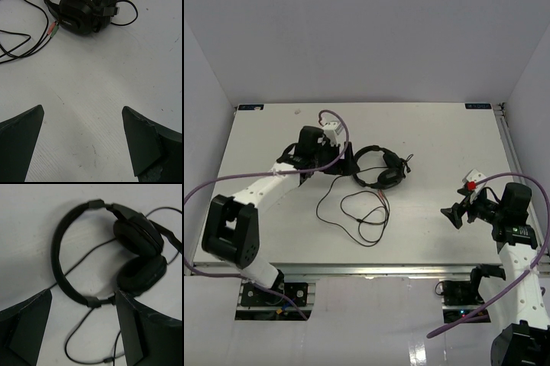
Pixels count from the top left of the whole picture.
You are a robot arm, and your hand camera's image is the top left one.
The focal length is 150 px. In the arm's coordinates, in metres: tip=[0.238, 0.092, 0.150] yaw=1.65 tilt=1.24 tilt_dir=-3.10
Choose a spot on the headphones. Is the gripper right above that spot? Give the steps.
Headphones: at (81, 17)
Where the gripper would land: (76, 127)
Offset right in the picture ~ -0.001 m
Offset up in the picture ~ 0.199 m
Picture right, in the arm's axes = (cos(yaw), sin(yaw)) = (cos(1.65), sin(1.65)) = (-0.079, 0.997)
Picture up, in the arm's axes = (-sin(yaw), cos(yaw)) = (-0.997, -0.079)
Move = offset right * picture right + offset up * picture up = -0.001 * (-0.079, 0.997) + 0.199 * (-0.997, -0.079) = (-0.198, -0.017) m
New position = tip + move = (0.238, 0.092) + (-0.198, -0.017) = (0.040, 0.075) m
Distance to move = sqrt((-0.198)**2 + (-0.017)**2) = 0.199 m
Lined up (within 0.02 m)? 0.199 >= 0.02, so no
